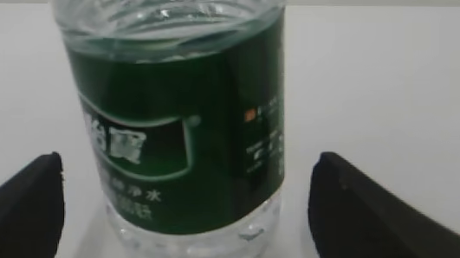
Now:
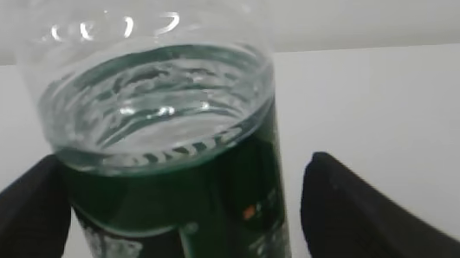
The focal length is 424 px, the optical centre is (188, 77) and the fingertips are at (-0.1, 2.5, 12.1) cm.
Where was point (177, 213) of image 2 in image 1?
[182, 104]
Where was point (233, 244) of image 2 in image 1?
[232, 143]
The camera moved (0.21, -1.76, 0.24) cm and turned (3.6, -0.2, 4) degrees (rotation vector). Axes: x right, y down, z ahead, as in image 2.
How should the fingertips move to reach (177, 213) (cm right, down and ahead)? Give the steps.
Match in image 1: (182, 104)
Lens distortion: small
With the camera's turn undone = (182, 104) rotated by (-3.6, 0.2, -4) degrees = (186, 131)
Shift in y = 131 - 213 = -82 px
Pixels from centre = 131 - 77 = 54 px
Depth = (focal length · move down - pixels from centre · move ahead) / shift = (424 · (-1.76) - 54 · 0.24) / (-82) = (-746.24 - 12.96) / (-82) = -759.2 / (-82) = 9.3 cm
Right of the camera = (x - centre x) · depth / focal length = (177 - 188) · 9.3 / 424 = -0.2 cm
Down from the camera = (y - centre y) · depth / focal length = (213 - 77) · 9.3 / 424 = 3.0 cm
From the fingertips = (right, down, depth) - fingertips = (-0.2, 3.0, 9.3) - (-0.1, 2.5, 12.1) = (-0.1, 0.5, -2.8) cm
Would the fingertips close on that exact spot? maybe
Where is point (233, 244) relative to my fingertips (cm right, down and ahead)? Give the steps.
Match in image 1: (232, 143)
Lens distortion: small
With the camera's turn undone = (232, 143) rotated by (-3.6, 0.2, -4) degrees = (240, 167)
Shift in y = 167 - 244 = -77 px
Pixels from centre = 167 - 77 = 90 px
Depth = (focal length · move down - pixels from centre · move ahead) / shift = (424 · (-1.76) - 90 · 0.24) / (-77) = (-746.24 - 21.6) / (-77) = -767.84 / (-77) = 10.0 cm
Right of the camera = (x - centre x) · depth / focal length = (233 - 188) · 10.0 / 424 = 1.1 cm
Down from the camera = (y - centre y) · depth / focal length = (244 - 77) · 10.0 / 424 = 3.9 cm
From the fingertips = (right, down, depth) - fingertips = (1.1, 3.9, 10.0) - (-0.1, 2.5, 12.1) = (1.2, 1.4, -2.1) cm
Would the fingertips close on that exact spot? maybe
